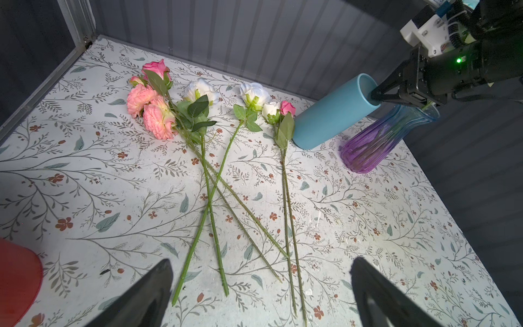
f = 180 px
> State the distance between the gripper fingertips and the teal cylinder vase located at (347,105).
38.6 centimeters
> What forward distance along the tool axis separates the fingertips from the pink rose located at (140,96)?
32.3 centimeters
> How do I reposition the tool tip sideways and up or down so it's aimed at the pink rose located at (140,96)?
23.6 centimeters left, 3.8 centimeters up
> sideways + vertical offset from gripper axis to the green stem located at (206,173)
10.4 centimeters left, 8.7 centimeters down
